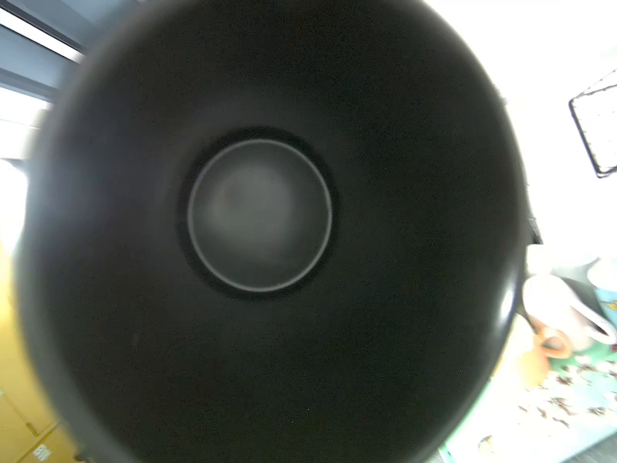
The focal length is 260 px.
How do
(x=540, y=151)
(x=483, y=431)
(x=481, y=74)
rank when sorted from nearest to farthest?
(x=481, y=74)
(x=483, y=431)
(x=540, y=151)

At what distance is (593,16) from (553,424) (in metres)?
0.549

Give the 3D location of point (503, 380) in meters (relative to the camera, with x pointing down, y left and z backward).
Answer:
(0.250, -0.350, -0.467)

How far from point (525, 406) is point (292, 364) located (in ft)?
1.743

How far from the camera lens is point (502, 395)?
1.463 feet

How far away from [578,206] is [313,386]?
29.58 inches

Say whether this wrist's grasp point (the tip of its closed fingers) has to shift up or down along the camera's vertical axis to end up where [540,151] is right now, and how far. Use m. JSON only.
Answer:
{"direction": "up", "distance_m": 0.213}

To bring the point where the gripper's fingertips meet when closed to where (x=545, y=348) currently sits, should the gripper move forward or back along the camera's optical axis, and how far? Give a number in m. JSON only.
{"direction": "forward", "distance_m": 0.351}

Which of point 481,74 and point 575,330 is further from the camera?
point 575,330

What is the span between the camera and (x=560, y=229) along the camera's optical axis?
0.631 meters

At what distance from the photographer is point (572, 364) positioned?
1.390ft

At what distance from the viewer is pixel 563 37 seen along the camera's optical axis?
41.3 centimetres

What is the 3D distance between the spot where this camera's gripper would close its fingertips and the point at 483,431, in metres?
0.502

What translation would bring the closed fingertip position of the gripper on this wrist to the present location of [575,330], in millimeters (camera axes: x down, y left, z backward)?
(101, -441, -333)

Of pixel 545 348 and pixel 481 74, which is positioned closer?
pixel 481 74

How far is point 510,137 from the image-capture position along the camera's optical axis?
0.180ft

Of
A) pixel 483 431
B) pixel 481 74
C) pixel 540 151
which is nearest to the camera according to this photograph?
pixel 481 74

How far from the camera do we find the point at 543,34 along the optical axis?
435 millimetres

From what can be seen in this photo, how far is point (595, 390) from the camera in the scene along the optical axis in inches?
14.99

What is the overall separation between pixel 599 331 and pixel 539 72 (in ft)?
1.340

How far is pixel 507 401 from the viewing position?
436 mm

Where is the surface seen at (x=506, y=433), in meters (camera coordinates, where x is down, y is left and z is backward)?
(0.290, -0.306, -0.400)

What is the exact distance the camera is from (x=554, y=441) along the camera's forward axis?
36.2cm

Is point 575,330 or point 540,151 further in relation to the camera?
point 540,151

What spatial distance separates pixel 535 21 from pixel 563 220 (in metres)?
0.411

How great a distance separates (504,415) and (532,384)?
0.070 meters

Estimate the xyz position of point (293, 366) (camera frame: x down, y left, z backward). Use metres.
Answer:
(0.040, 0.005, -0.082)
